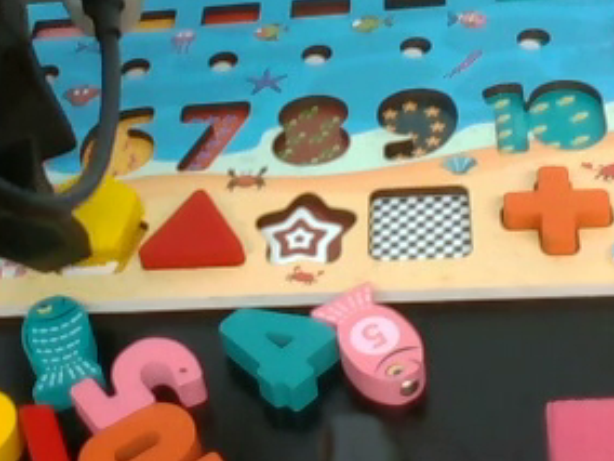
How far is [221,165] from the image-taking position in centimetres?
48.3

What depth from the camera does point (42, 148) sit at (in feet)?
1.252

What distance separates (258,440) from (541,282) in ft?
0.344

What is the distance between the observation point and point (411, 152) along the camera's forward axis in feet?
1.561

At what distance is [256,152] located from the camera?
19.14 inches

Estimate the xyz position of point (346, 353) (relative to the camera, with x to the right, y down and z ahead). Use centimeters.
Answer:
(1.2, 3.8, 41.0)

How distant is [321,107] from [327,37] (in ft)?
0.140

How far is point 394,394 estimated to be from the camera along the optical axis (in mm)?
407

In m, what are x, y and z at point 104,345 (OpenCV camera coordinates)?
(-0.068, 0.039, 0.442)

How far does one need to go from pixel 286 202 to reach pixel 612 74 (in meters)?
0.131

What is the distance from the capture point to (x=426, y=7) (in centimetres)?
53.7

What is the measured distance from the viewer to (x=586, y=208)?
44.3cm

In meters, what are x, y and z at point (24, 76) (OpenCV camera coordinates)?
(-0.080, -0.044, 0.366)

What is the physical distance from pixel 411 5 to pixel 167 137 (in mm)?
122

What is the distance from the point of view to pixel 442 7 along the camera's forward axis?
0.536m

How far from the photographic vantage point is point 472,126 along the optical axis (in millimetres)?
481

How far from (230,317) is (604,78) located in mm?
170
